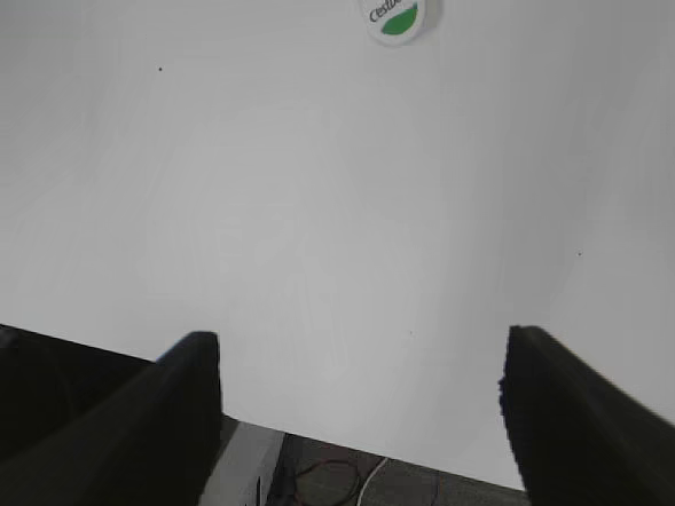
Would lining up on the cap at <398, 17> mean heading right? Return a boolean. True
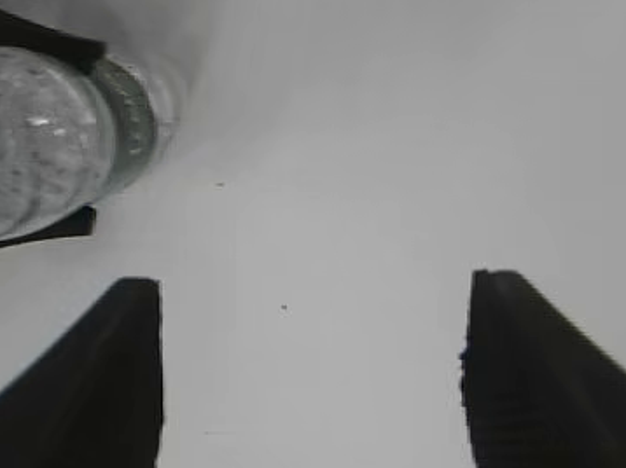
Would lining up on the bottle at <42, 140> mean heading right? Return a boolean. False
